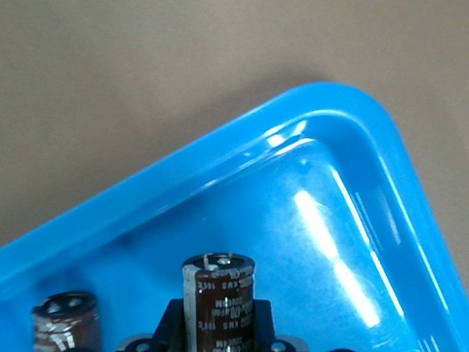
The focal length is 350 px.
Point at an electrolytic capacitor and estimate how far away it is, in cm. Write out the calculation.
Position in the image: (218, 316)
Edge pixels: (184, 318), (253, 318)
Span in pixels = 253 − 184 = 69 px
Real span ≈ 2.8 cm
Distance = focal length × real span ÷ span in pixels = 350 × 2.8 ÷ 69 = 14.2 cm
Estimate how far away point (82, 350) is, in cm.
11.2
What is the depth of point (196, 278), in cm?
13.7
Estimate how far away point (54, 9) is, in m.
0.164
